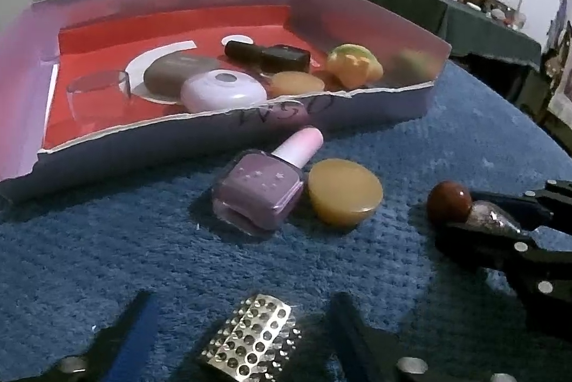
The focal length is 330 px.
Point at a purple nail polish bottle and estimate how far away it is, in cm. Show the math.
Location: (263, 186)
Opposite edges: (242, 154), (299, 196)
Apparent size = √((299 − 242)² + (196 − 154)²) = 71 px
Real size ≈ 3.4 cm
Depth = focal length × real size ÷ apparent size = 330 × 3.4 ÷ 71 = 15.8 cm
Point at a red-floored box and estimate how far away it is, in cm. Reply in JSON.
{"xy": [56, 108], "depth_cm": 21.4}
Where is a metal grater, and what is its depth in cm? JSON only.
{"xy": [254, 342], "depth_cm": 9.9}
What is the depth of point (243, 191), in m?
0.142
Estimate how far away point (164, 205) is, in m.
0.159
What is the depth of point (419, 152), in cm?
20.8
